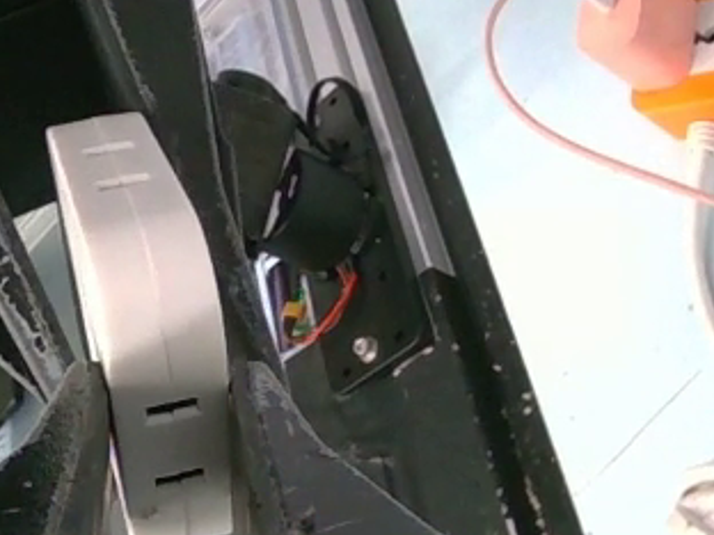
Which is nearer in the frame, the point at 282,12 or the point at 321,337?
the point at 321,337

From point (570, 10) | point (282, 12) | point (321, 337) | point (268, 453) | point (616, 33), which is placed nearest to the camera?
point (268, 453)

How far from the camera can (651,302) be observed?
1.479 feet

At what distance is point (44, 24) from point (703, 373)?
32.0 centimetres

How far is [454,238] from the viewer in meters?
0.546

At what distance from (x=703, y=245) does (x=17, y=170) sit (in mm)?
323

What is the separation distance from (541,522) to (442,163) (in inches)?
8.15

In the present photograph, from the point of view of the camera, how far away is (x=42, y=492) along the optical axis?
88 millimetres

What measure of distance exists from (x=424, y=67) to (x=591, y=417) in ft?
0.812

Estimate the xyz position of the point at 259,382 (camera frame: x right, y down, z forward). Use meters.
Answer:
(-0.013, 0.015, 0.129)

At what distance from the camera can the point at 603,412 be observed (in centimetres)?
44.9

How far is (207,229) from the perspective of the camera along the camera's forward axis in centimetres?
17.3

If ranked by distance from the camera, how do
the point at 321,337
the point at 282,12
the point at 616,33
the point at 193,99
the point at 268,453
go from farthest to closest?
the point at 282,12
the point at 321,337
the point at 616,33
the point at 193,99
the point at 268,453

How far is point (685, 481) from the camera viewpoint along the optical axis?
386 mm

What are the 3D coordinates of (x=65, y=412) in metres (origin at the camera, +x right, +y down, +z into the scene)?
(-0.034, 0.017, 0.112)

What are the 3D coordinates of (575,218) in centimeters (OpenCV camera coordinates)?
(10.0, -2.3, 49.1)

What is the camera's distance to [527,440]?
0.480 m

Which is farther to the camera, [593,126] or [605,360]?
[593,126]

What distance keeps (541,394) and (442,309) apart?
0.245ft

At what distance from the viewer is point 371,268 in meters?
0.568

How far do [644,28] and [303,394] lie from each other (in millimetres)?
278

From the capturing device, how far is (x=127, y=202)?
0.136 m

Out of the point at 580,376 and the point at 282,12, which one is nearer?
the point at 580,376
